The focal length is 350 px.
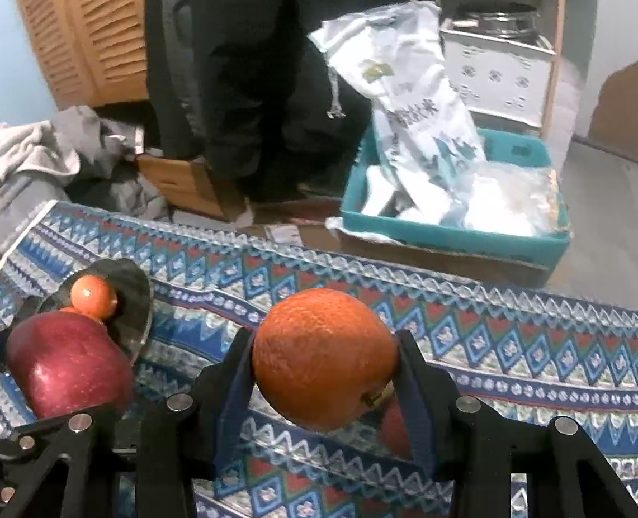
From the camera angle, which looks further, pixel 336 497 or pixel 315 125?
pixel 315 125

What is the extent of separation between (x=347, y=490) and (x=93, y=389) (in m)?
0.24

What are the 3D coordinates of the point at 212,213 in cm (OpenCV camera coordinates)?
(-32.5, -13.7, 100.9)

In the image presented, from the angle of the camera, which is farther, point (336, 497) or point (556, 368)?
point (556, 368)

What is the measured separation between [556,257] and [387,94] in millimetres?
345

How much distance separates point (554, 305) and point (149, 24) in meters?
0.82

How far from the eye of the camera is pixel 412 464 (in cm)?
26.6

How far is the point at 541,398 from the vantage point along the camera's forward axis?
0.901 feet

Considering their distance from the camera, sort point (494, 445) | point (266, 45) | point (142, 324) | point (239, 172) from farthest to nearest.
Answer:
point (239, 172)
point (266, 45)
point (142, 324)
point (494, 445)

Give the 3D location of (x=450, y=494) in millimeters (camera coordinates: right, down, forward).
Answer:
(117, 211, 239)

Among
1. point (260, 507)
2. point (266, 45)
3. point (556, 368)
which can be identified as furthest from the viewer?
point (266, 45)

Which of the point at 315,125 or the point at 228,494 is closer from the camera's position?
the point at 228,494

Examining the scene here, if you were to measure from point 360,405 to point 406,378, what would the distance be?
1.6cm

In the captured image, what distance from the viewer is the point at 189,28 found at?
46.5 centimetres

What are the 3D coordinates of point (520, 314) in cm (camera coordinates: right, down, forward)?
(21.4, 6.0, 32.0)

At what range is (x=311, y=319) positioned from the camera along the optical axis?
100 mm

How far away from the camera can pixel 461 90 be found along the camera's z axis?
22.65 inches

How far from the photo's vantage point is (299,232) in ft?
2.54

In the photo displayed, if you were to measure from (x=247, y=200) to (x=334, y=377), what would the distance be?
1.00m

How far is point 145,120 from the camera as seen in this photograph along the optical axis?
1.00 m

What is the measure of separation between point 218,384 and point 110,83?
3.388 feet

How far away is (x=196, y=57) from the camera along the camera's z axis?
1.575ft

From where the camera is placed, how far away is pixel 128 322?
40.1 centimetres
